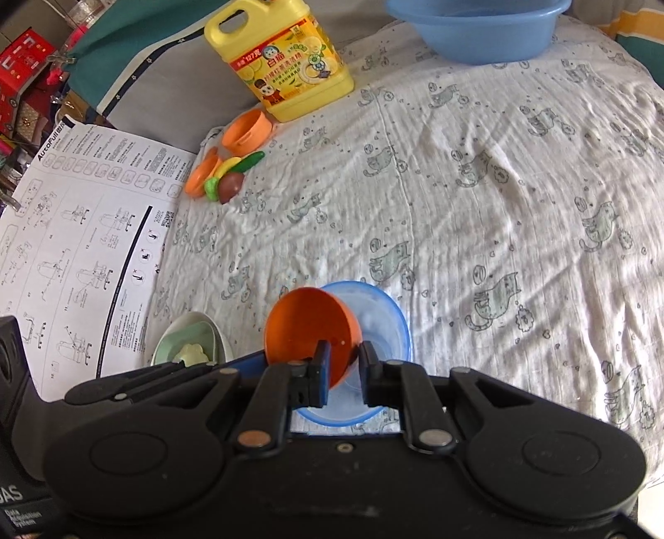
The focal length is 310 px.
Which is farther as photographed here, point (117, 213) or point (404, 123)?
point (117, 213)

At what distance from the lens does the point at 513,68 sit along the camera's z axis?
0.939 ft

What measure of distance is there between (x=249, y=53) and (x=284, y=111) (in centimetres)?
12.2

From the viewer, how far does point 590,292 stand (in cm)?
17.2

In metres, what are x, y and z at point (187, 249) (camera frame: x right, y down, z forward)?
(-0.259, -0.041, 0.465)

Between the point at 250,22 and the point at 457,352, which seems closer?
the point at 457,352

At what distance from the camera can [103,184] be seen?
1.761ft

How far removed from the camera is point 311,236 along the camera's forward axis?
0.326 m

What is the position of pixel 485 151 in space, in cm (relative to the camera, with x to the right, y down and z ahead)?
(14.0, -12.1, 26.4)

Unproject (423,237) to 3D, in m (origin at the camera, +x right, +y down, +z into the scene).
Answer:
(0.070, -0.032, 0.263)

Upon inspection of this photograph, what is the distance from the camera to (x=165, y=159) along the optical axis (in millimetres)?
657

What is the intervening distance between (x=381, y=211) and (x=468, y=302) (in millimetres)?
128

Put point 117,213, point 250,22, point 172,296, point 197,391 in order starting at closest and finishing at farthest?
point 197,391, point 250,22, point 172,296, point 117,213

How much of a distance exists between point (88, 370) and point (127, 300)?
162 mm

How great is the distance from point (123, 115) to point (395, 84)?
70.3cm

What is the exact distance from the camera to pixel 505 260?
21.8 cm

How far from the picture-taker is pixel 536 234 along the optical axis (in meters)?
0.210

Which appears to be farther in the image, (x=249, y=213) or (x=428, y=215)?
(x=249, y=213)

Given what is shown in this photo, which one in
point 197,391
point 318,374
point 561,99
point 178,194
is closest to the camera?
point 197,391

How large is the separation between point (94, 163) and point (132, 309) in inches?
16.21

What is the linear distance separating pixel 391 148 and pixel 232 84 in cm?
44.3

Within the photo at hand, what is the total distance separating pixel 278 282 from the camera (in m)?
0.322

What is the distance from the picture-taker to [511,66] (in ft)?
0.941
